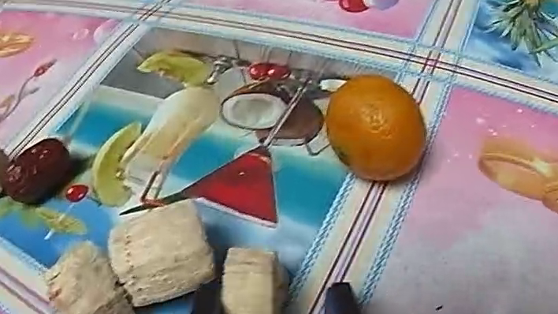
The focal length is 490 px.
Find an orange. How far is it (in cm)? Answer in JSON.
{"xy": [374, 122], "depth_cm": 13.3}
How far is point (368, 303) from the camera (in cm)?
12.8
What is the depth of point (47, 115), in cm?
20.0
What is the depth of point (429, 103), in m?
0.170
